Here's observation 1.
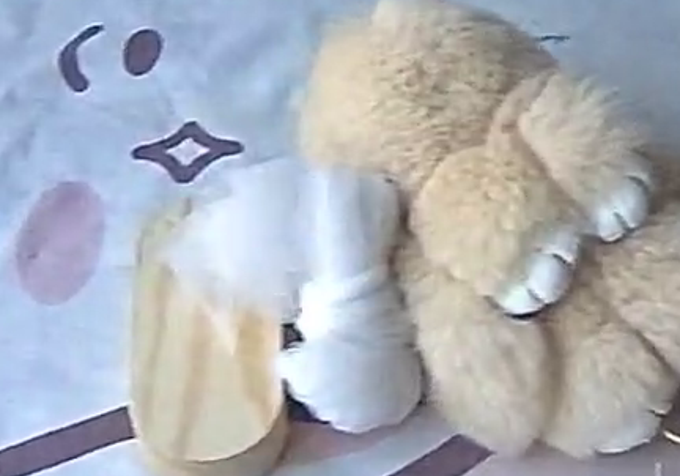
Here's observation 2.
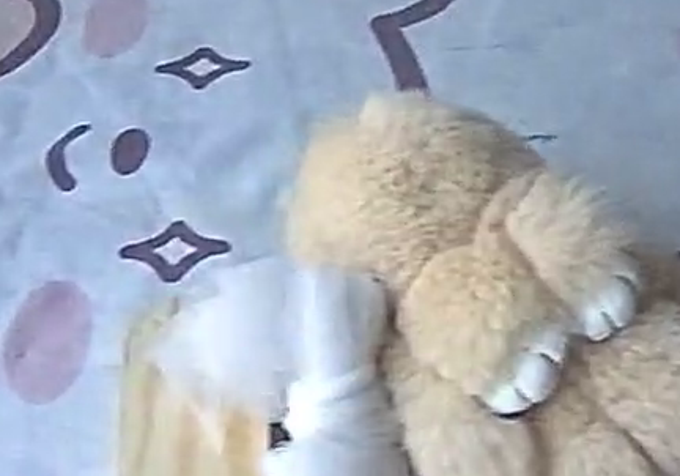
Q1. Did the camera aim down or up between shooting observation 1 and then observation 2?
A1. up

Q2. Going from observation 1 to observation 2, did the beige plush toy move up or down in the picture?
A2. down

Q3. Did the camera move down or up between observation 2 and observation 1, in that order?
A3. down

